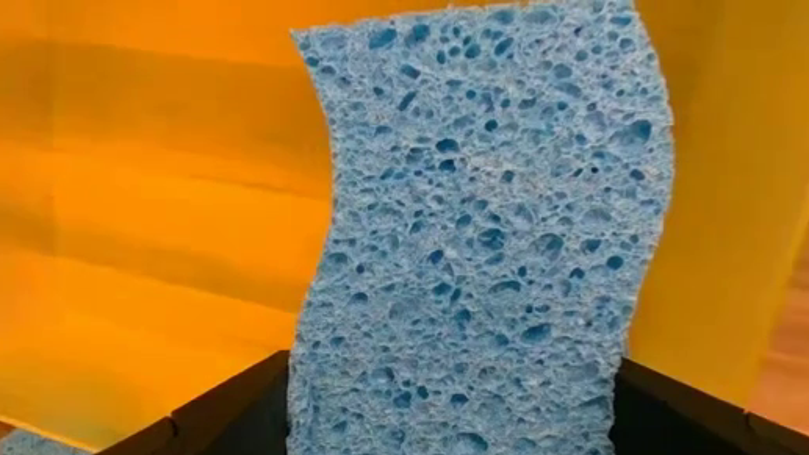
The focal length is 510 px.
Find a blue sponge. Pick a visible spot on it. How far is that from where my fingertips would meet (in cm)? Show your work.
Where the fingertips would meet: pixel (445, 369), depth ≈ 10.9 cm
Blue sponge: pixel (496, 110), depth ≈ 8.3 cm
Ahead = object depth - fingertip depth = 8.3 - 10.9 = -2.6 cm
Right of the fingertips ≈ 0.6 cm
Down from the fingertips ≈ -4.7 cm
Total distance = √(ahead² + right² + down²) = √((-2.6)² + 0.6² + (-4.7)²) = 5.4 cm
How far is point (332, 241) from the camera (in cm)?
8.8
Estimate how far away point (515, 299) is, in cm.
8.6
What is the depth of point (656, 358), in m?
0.163
